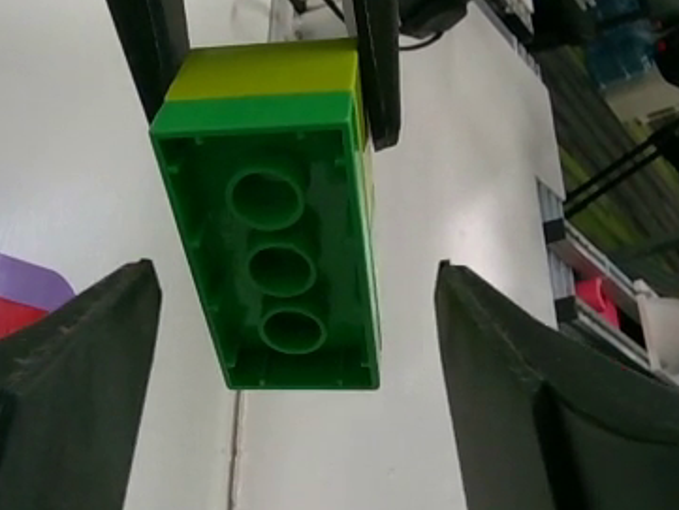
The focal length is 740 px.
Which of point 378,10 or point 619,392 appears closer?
point 619,392

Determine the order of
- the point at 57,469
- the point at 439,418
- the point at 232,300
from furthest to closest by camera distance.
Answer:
the point at 439,418 > the point at 232,300 > the point at 57,469

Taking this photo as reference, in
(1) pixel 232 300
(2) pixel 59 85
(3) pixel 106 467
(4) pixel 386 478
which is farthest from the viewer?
(4) pixel 386 478

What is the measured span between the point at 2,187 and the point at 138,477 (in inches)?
6.15

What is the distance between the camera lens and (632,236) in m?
3.977

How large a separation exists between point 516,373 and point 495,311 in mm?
26

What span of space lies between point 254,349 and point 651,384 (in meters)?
0.084

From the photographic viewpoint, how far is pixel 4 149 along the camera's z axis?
35.6cm

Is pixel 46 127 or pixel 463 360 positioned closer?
pixel 463 360

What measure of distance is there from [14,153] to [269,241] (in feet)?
0.917

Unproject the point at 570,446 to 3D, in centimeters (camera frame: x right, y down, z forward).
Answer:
(2.3, 1.9, 7.4)

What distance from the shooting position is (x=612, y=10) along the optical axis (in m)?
2.087

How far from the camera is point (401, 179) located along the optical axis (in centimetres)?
66.7

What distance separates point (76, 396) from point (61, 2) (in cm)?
36.4

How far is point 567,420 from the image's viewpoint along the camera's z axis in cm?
7.6

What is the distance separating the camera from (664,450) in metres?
0.054

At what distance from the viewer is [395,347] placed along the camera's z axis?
0.583 meters

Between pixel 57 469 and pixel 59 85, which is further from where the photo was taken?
pixel 59 85

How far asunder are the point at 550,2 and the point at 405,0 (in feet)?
4.375

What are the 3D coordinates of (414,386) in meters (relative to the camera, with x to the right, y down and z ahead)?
(0.059, 0.102, 0.590)

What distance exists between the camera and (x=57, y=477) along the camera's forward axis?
0.101m

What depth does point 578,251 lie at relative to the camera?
3.093ft

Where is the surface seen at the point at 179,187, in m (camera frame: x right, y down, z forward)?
(-0.027, -0.011, 0.123)
